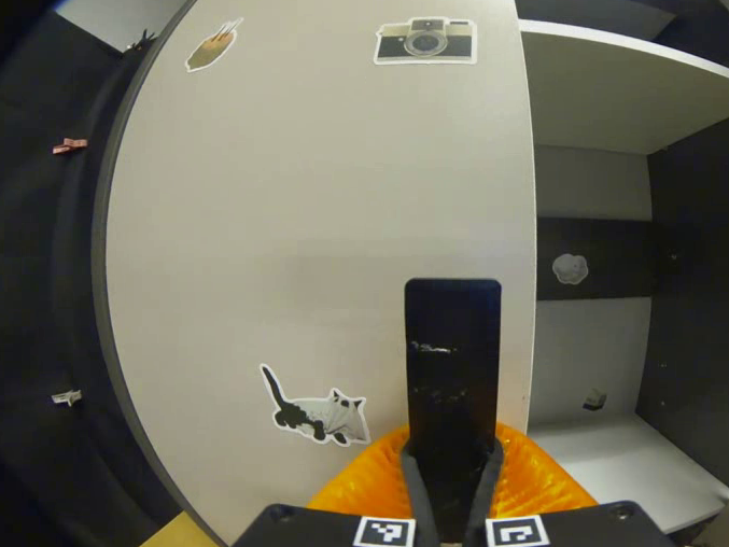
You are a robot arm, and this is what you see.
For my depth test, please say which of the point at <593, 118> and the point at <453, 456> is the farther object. The point at <593, 118>.
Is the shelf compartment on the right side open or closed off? The shelf compartment on the right is open at the front.
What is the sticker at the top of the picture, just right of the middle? It is a sticker of a camera.
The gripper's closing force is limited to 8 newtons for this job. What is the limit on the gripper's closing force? The closing force is limited to 8 newtons.
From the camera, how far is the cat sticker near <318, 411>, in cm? Around 15.5cm.
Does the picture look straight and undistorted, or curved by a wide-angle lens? It looks curved by a wide-angle lens, with the edges of the furniture bending.
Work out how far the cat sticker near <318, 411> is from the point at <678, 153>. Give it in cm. Around 47.4cm.
